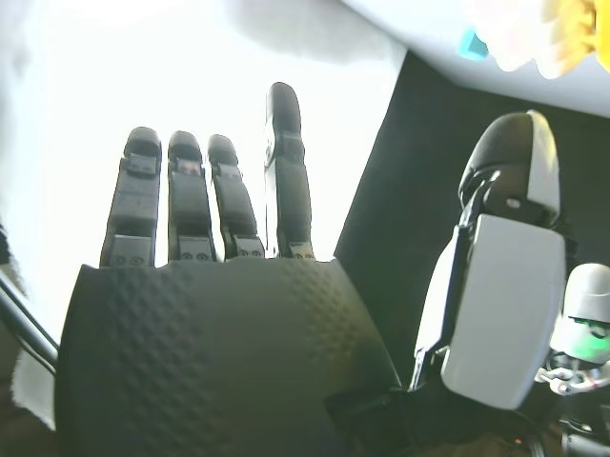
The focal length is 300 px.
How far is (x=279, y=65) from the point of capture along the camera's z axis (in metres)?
0.445

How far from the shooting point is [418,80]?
0.644 meters

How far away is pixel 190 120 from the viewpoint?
0.394 metres

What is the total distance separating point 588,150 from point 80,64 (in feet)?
2.819

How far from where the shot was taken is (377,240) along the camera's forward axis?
2.422ft

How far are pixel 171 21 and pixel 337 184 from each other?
0.379m

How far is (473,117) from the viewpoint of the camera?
2.276ft

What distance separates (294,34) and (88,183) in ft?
1.156

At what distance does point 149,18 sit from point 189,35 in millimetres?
47

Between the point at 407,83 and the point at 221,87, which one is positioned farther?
the point at 407,83

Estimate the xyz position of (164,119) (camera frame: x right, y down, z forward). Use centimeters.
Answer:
(-18.2, -14.9, 37.6)

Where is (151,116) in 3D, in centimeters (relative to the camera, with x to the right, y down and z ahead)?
(-19.4, -14.9, 36.6)

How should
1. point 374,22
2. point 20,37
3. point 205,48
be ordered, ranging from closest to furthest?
point 20,37 → point 205,48 → point 374,22

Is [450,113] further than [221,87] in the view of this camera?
Yes

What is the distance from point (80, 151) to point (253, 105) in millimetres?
230

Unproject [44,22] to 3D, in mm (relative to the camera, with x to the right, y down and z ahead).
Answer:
(-252, -206, 271)

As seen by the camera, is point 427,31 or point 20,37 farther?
point 427,31

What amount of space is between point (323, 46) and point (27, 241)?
1.602 feet

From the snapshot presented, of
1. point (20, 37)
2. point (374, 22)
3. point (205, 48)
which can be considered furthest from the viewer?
point (374, 22)

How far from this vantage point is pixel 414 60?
0.615 metres

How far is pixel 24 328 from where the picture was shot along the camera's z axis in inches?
12.74

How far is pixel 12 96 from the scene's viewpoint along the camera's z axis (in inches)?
10.86

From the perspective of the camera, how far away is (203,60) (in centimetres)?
37.9
